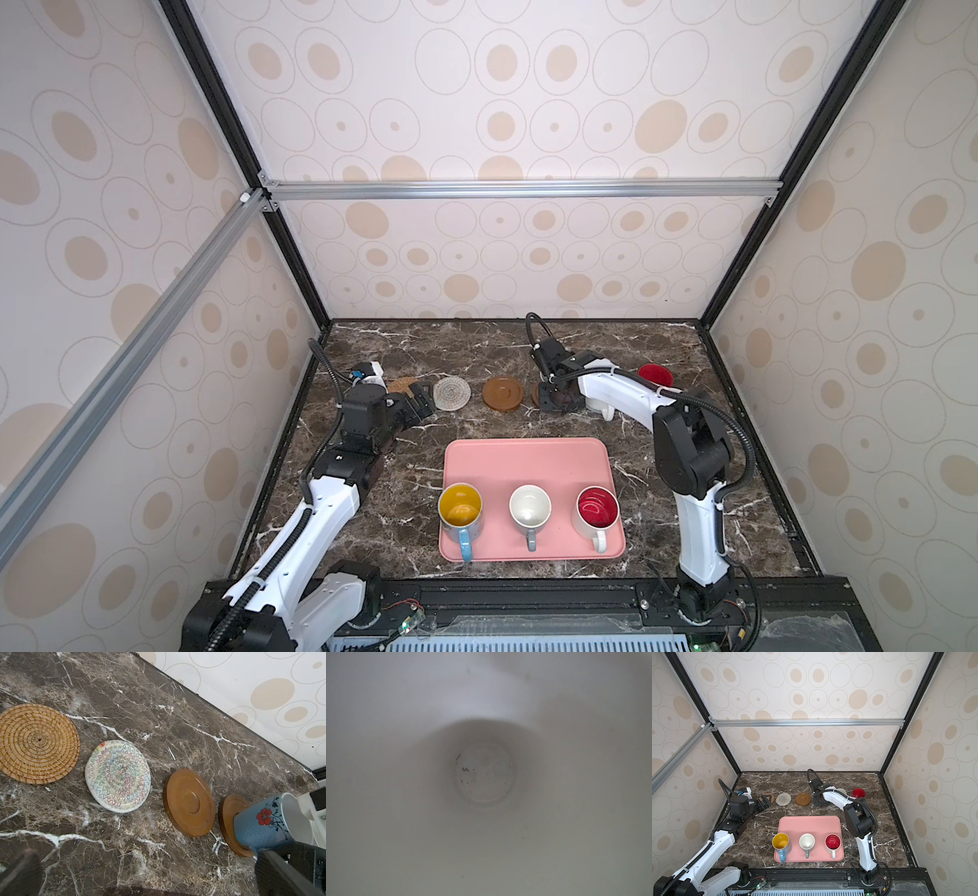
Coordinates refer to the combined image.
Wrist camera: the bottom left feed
What's the sideways correction so the jaws line up with the brown disc seen at (189, 802) (inches)?
right 2.9

Tool tip moves 5 inches along its heading. Still short of the brown disc seen at (189, 802) afterwards? Answer yes or no.
Yes

distance left right from fingers to the light blue cup seen at (261, 822) (inches)?
right 7.3

Along the gripper's forward direction, how far do the fingertips have left to the light blue cup seen at (261, 822) (inches)? Number only.
7.8

